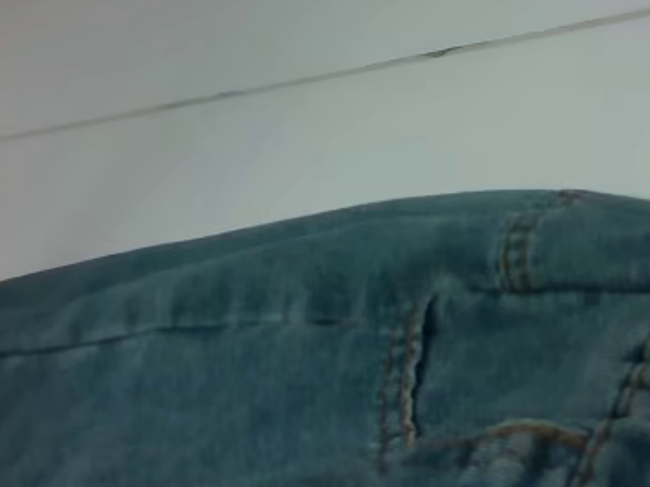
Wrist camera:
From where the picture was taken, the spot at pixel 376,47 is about 18.9 inches away.
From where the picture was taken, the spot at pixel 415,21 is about 18.9 inches away.
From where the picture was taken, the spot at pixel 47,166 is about 21.4 inches away.
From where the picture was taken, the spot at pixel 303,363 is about 12.3 inches away.
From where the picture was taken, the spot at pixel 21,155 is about 22.4 inches away.
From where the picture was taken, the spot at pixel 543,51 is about 16.4 inches away.
